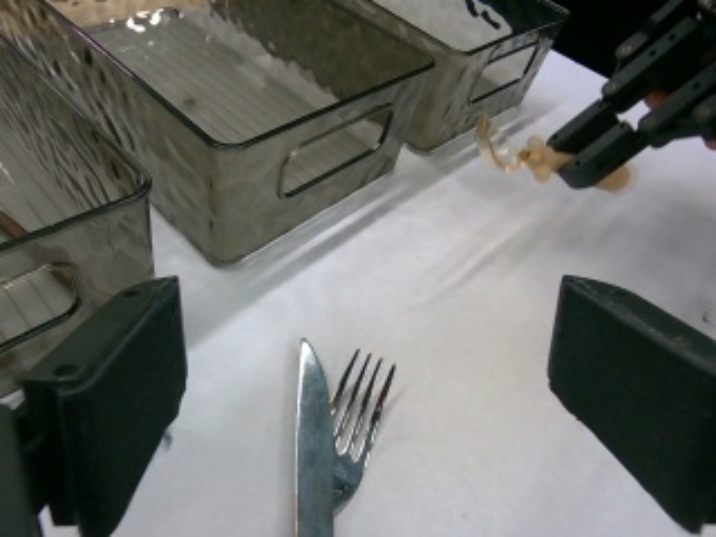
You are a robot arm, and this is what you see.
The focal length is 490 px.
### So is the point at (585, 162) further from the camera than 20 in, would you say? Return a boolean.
False

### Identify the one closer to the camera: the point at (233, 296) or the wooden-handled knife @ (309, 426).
Looks like the wooden-handled knife @ (309, 426).

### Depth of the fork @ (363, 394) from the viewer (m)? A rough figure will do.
It's 0.22 m away.

